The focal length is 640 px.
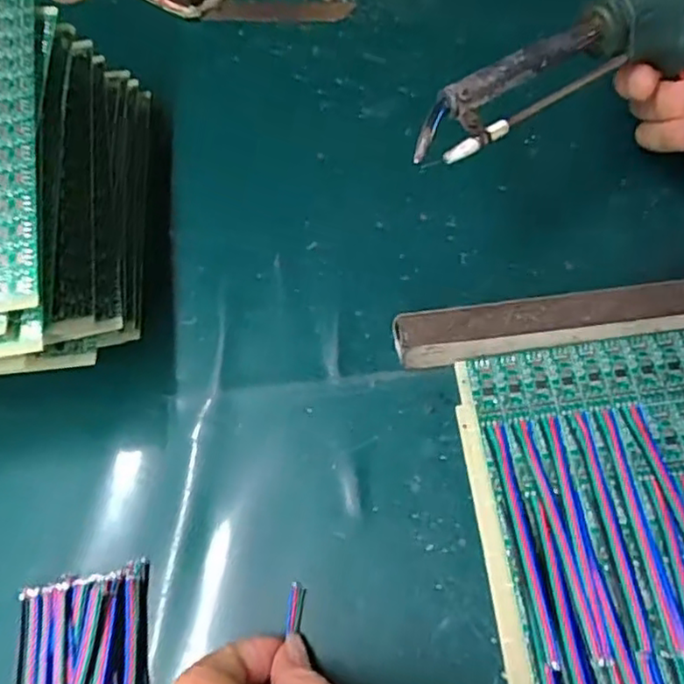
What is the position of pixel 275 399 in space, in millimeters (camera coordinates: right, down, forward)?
(-32, 28, 306)

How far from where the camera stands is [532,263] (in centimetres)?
33.1

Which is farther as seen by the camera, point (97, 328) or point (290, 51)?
point (290, 51)

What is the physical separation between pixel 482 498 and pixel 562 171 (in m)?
0.191

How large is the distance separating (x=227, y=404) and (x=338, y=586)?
0.098 meters

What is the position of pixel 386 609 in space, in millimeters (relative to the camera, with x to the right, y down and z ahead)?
(19, 111, 267)

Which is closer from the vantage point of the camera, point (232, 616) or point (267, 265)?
point (232, 616)

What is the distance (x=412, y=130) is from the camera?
0.370 m

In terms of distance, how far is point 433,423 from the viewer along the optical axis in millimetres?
296

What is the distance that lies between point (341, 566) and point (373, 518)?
0.079 feet

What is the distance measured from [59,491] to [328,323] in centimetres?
15.0

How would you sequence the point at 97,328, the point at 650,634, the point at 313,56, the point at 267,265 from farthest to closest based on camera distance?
1. the point at 313,56
2. the point at 267,265
3. the point at 97,328
4. the point at 650,634

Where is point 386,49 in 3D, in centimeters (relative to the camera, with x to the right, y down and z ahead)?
(2.8, -18.5, 39.9)

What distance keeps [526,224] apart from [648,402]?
0.115 m

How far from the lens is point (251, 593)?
0.883 feet

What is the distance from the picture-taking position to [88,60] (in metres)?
0.333

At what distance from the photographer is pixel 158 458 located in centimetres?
30.2

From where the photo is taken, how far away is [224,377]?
313 millimetres

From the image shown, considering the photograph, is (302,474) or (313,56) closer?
(302,474)

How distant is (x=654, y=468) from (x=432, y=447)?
0.309 ft

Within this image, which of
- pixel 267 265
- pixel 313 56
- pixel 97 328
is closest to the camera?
pixel 97 328

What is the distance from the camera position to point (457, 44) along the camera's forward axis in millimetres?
392

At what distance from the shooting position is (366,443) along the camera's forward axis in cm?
29.5
